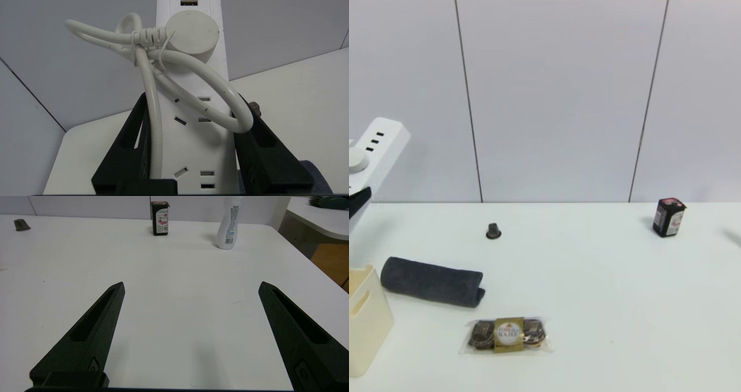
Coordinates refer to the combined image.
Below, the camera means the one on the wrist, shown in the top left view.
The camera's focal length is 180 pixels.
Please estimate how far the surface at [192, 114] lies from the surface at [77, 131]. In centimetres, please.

Roughly 43.3 cm in a straight line.

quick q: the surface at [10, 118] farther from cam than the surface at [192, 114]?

yep

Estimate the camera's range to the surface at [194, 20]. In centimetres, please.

It's about 14.9 cm away.

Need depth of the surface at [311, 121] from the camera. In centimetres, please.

It's about 35.2 cm away.

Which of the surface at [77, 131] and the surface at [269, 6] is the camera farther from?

It would be the surface at [77, 131].

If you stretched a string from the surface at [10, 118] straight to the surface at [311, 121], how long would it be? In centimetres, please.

It's about 57.9 cm.

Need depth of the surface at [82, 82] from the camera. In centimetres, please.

Somewhere near 41.5 cm.

